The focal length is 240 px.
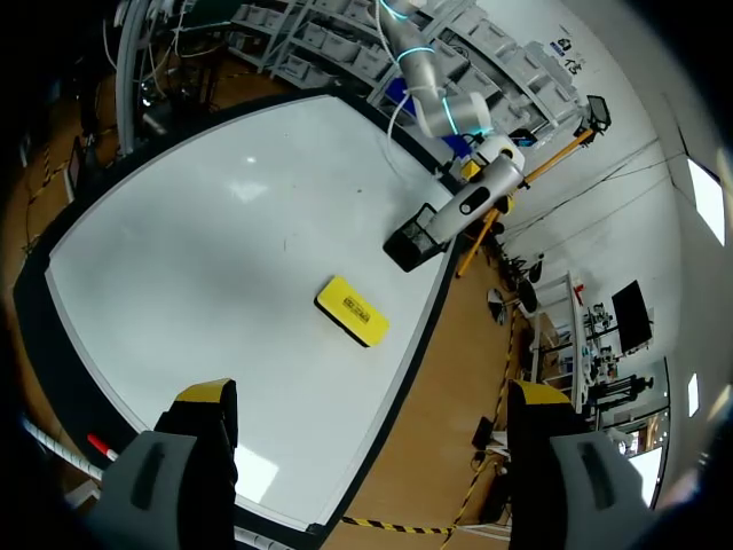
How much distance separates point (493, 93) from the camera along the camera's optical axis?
1232 millimetres

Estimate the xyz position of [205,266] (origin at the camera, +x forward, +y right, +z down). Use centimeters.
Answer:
(26.9, -22.5, -1.9)

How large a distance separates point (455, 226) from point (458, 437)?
1.533 m

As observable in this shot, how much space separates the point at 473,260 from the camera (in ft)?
6.957

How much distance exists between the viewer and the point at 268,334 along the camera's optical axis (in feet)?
0.938

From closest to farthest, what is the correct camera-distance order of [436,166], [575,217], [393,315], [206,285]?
[206,285]
[393,315]
[436,166]
[575,217]

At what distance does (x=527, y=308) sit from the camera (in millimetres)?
1745

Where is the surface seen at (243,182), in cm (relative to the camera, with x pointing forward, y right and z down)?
(34.4, -21.9, -16.6)

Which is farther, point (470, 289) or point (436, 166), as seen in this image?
point (470, 289)

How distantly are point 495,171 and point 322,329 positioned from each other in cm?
32.9

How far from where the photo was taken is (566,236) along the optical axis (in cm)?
199.6

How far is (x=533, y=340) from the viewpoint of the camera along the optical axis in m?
2.187

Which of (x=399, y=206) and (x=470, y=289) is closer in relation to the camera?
(x=399, y=206)

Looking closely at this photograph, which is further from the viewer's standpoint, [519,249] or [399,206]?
[519,249]

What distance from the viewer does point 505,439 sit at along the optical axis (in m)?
1.328

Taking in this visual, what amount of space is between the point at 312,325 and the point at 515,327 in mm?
2472

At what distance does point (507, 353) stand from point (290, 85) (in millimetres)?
3344

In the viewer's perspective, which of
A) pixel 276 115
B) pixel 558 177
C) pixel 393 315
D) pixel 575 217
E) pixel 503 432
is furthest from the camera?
pixel 575 217

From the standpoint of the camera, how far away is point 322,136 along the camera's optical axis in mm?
495

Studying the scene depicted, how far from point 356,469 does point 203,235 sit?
39.8 centimetres

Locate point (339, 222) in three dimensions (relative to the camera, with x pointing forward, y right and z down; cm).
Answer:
(42.1, -5.9, -10.3)

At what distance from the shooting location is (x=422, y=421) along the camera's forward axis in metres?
1.213

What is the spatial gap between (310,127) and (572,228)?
2712 mm
